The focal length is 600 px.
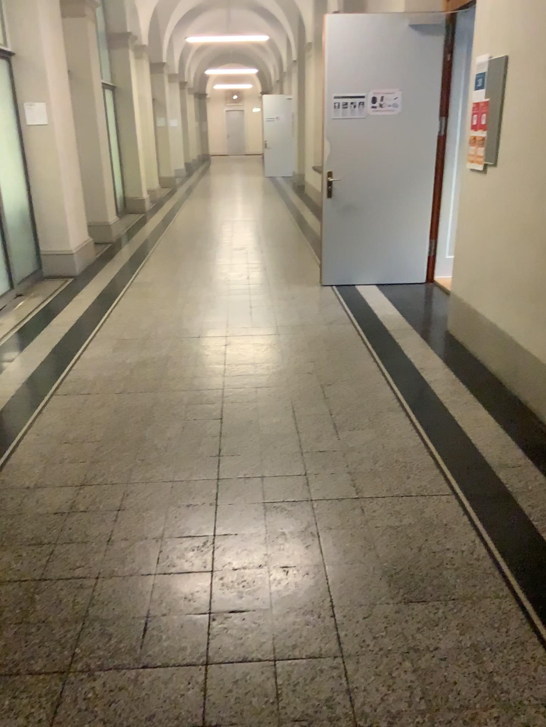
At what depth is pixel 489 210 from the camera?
12.2 feet

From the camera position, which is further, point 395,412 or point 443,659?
point 395,412

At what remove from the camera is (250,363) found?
4008 mm

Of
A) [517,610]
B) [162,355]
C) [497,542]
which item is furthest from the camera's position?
[162,355]

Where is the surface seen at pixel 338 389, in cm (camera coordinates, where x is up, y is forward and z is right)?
(-20, 360, 40)

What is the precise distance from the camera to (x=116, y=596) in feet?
6.68

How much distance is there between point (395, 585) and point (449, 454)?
0.97m

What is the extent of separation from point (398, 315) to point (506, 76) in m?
1.99

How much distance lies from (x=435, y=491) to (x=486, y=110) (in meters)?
2.44

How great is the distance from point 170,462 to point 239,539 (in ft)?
2.20

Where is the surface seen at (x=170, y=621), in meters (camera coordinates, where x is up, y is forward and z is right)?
(-0.85, 1.93, -0.32)

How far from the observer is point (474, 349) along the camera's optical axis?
4.06m

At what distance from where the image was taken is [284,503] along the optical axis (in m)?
2.53

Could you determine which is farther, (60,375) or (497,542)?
(60,375)

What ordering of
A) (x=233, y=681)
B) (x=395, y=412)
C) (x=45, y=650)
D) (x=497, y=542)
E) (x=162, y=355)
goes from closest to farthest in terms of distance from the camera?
(x=233, y=681)
(x=45, y=650)
(x=497, y=542)
(x=395, y=412)
(x=162, y=355)

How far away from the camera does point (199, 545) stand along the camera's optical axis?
228 centimetres

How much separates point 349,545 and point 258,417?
1.13 m

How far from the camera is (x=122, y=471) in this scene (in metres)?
2.78

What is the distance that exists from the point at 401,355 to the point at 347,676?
262cm

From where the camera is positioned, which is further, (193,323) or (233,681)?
(193,323)

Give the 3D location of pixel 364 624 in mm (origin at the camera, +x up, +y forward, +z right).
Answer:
(-849, 1903, 290)

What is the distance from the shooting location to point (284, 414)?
3299mm

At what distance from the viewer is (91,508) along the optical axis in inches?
98.9
